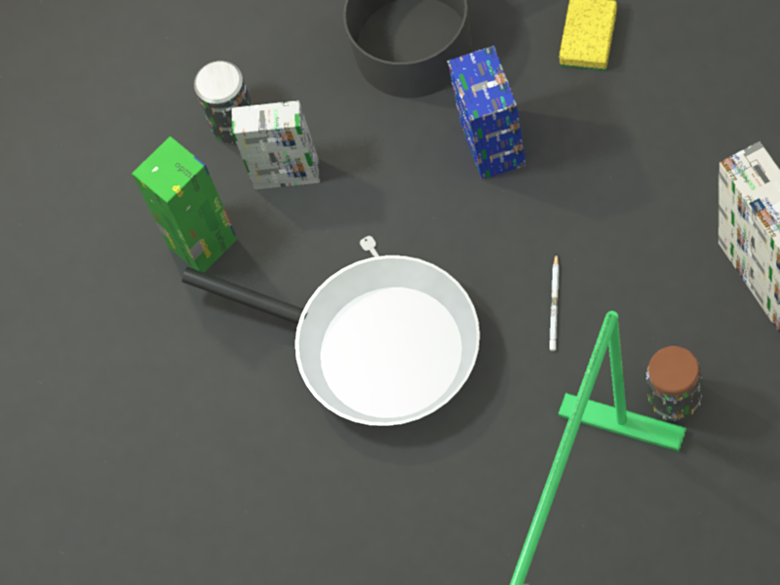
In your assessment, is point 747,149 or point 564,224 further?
point 564,224

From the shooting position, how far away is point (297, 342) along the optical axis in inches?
114.94

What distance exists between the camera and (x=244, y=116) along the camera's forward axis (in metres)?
2.94

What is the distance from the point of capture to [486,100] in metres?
2.90

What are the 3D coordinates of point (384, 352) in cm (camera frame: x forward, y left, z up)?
(294.3, 0.7, -7.9)

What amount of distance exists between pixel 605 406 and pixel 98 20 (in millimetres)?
950

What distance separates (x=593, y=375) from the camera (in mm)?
2529

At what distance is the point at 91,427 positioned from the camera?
2.96 m

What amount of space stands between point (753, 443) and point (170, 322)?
0.79 m

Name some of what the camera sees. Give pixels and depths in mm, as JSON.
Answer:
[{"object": "pencil", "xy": [554, 304], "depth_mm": 2937}, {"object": "pan", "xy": [375, 336], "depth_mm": 2954}]

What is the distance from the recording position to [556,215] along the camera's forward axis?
300.0 centimetres

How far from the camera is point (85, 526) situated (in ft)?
9.51

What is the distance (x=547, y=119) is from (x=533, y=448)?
0.48 metres

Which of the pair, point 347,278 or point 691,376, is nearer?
point 691,376

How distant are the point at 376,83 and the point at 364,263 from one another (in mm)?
289

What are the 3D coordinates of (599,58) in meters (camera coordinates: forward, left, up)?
(3.063, -0.286, 0.319)

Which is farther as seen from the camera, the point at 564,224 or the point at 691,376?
the point at 564,224

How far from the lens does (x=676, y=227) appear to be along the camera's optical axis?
2.97 m
